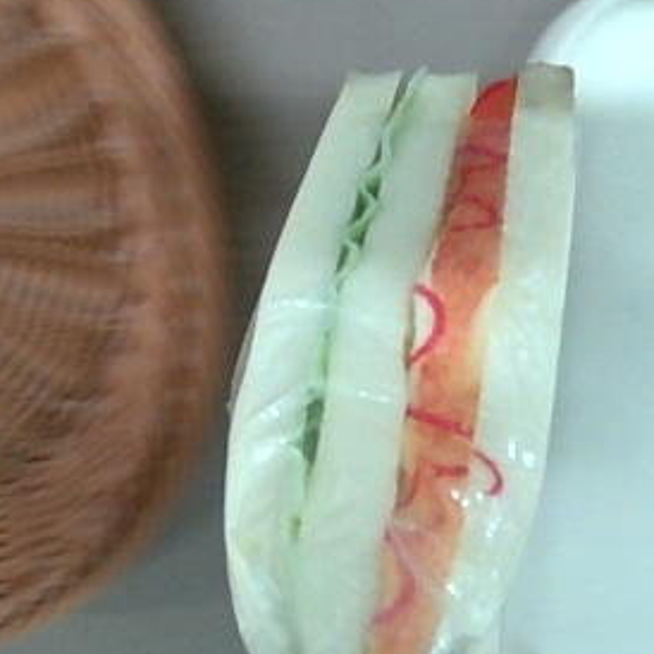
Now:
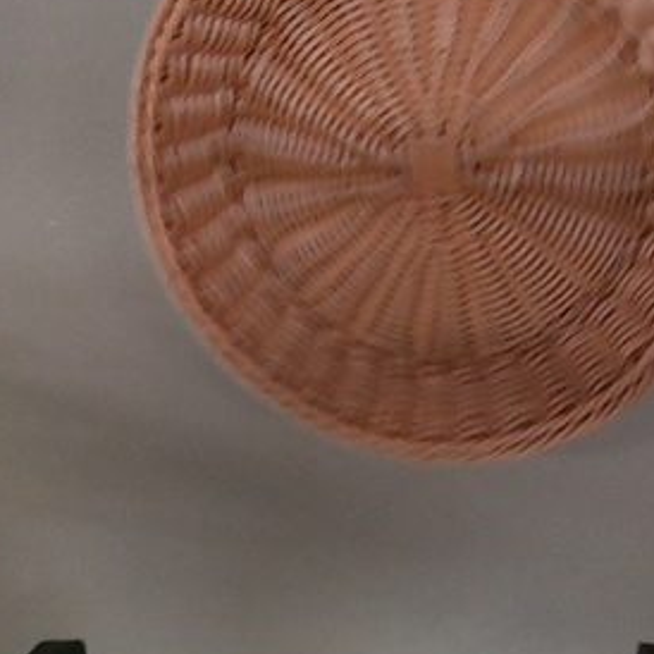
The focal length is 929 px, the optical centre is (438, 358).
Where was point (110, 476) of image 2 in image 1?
out of view
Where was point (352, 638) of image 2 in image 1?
out of view
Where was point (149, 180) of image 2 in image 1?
out of view
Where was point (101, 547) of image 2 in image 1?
out of view
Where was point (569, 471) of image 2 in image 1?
[123, 636]
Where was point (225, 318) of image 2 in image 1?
out of view
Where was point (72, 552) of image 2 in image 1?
out of view
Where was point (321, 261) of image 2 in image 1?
out of view
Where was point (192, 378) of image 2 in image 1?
out of view
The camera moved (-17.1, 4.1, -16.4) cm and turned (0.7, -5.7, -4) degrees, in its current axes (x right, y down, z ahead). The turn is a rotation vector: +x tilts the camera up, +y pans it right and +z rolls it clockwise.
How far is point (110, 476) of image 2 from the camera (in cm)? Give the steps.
Match in image 1: out of view, so can't triangulate
Estimated depth: about 59.2 cm
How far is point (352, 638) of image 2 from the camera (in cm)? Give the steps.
Match in image 1: out of view, so can't triangulate
Estimated depth: about 61.2 cm
